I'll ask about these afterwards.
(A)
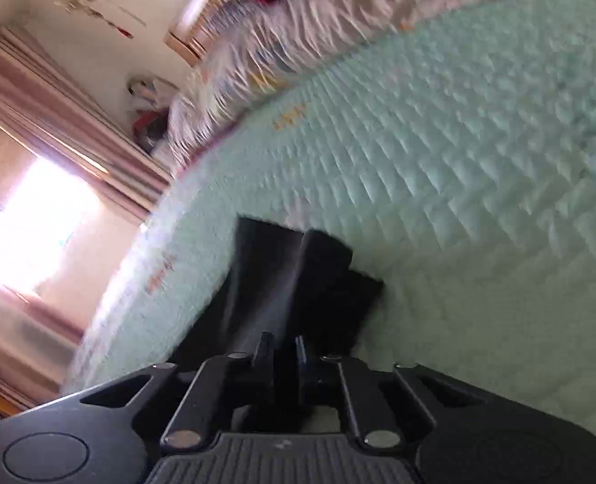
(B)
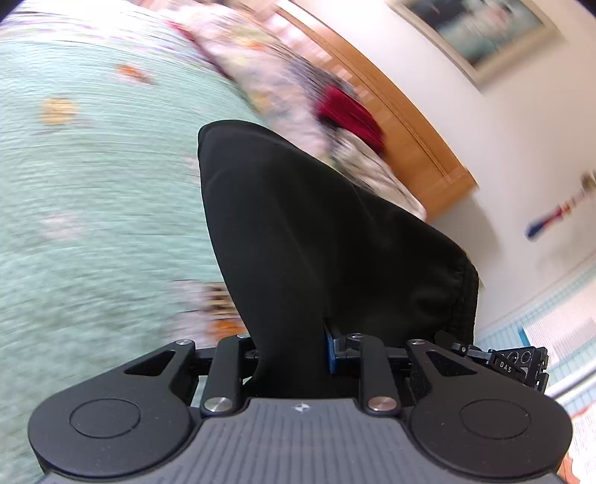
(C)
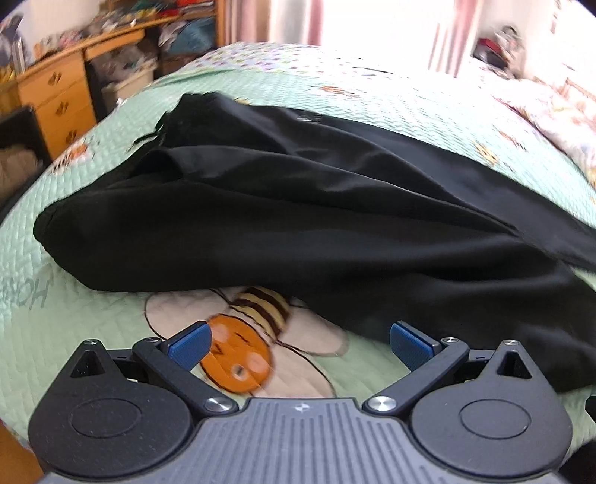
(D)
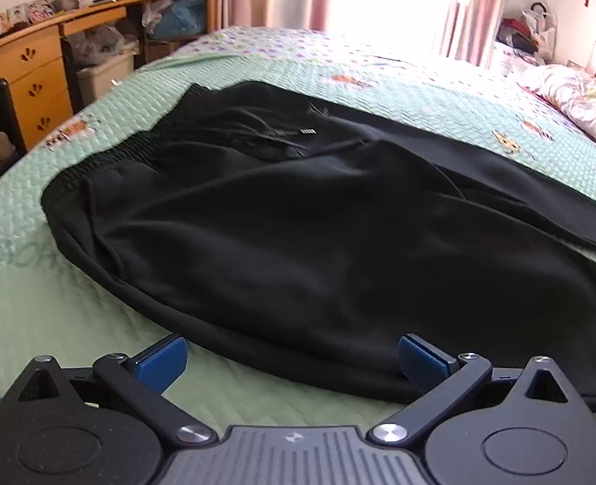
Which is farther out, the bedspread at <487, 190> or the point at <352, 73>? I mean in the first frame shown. Of the bedspread at <487, 190> and the point at <352, 73>, the one with the larger depth is the point at <352, 73>.
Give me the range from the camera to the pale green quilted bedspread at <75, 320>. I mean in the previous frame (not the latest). The pale green quilted bedspread at <75, 320> is at a depth of 0.19 meters.
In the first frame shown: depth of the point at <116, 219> The point at <116, 219> has a depth from the camera of 2.10 meters.
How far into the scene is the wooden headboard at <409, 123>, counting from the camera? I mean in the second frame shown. The camera sees the wooden headboard at <409, 123> at a depth of 1.22 meters.
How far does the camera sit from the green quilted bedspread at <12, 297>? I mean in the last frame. In camera coordinates, the green quilted bedspread at <12, 297> has a depth of 0.22 meters.
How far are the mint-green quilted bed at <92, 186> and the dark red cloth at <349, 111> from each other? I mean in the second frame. The distance separating the mint-green quilted bed at <92, 186> and the dark red cloth at <349, 111> is roughly 0.86 meters.
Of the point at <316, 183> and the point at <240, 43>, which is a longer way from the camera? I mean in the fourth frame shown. Between the point at <240, 43> and the point at <316, 183>, the one that lies farther from the camera is the point at <240, 43>.
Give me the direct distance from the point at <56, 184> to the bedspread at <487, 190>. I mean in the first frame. The Euclidean distance from the point at <56, 184> to the bedspread at <487, 190> measures 2.48 meters.
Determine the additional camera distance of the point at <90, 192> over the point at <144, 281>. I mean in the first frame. With the point at <144, 281> set to zero depth, the point at <90, 192> sits at 1.27 meters.
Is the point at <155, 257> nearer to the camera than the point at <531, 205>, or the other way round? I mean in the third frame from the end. The nearer to the camera, of the point at <531, 205> and the point at <155, 257>, is the point at <155, 257>.
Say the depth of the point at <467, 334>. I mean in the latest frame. The depth of the point at <467, 334> is 0.24 meters.
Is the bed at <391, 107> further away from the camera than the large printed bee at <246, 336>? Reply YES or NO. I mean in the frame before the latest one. YES.
